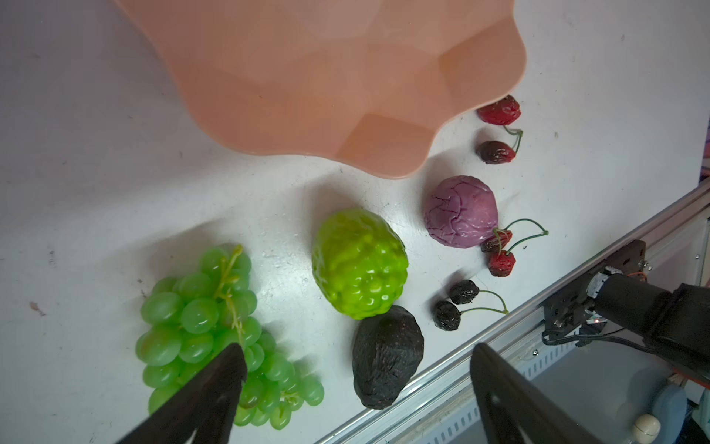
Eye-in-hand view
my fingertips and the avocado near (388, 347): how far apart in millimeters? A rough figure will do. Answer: 120
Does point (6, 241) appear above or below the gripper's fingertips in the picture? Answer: above
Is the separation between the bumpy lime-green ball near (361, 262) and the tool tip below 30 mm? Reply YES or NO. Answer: NO
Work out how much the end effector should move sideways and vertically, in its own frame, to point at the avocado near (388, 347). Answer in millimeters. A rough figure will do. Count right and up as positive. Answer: (28, -89)
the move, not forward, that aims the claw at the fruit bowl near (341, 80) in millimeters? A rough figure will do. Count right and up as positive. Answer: (-8, 90)
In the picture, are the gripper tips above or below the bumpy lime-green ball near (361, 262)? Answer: below
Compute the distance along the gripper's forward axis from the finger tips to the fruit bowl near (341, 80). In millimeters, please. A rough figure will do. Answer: 133
